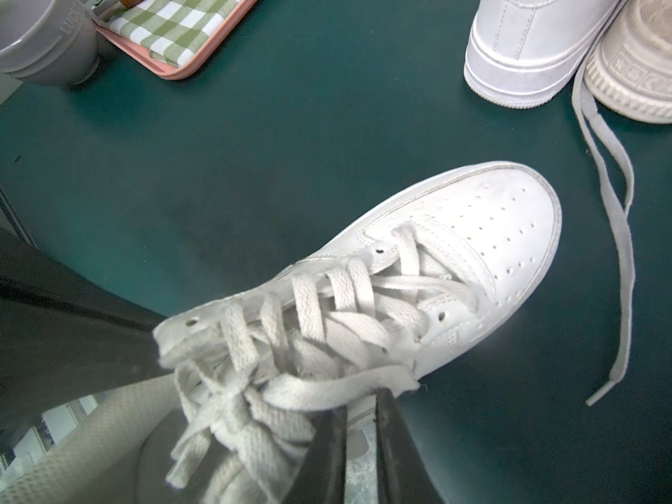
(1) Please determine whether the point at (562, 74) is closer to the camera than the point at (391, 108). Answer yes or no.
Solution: yes
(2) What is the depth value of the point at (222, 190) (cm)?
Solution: ~25.6 cm
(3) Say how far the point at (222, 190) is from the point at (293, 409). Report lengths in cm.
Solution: ~21.4 cm
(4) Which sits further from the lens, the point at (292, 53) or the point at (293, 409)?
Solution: the point at (292, 53)
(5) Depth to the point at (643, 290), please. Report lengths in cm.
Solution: ~15.9 cm
